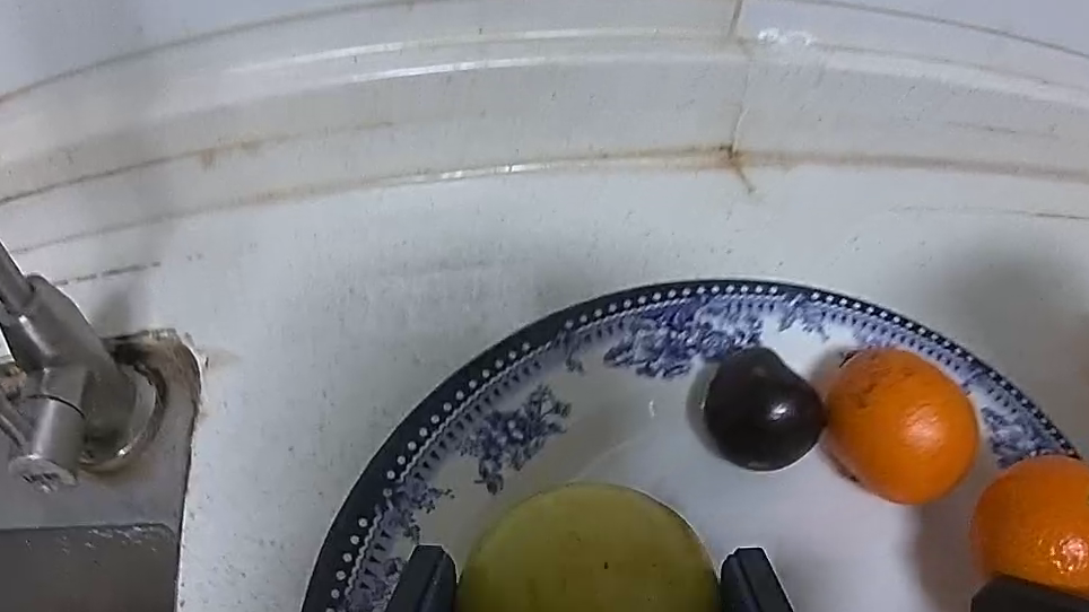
Input: Which side of the large green fruit at (585, 596) would I tap, right or left as seen in the image, to move it farther from the dark fruit at (761, 412)?
Output: Right
Input: A rangefinder aimed at the large green fruit at (585, 596) accidentally measured the dark fruit at (761, 412) instead. Is the resulting reading for the large green fruit at (585, 596) too high or too low?
Output: Too high
Input: Tap the large green fruit at (585, 596) on its side nearest the dark fruit at (761, 412). Does it scoot left or right as the camera sees it?
Output: Left
Input: With fake shallow focus locked on the nearest part of the scene, which of the large green fruit at (585, 596) or the dark fruit at (761, 412) would look softer?
Output: The dark fruit
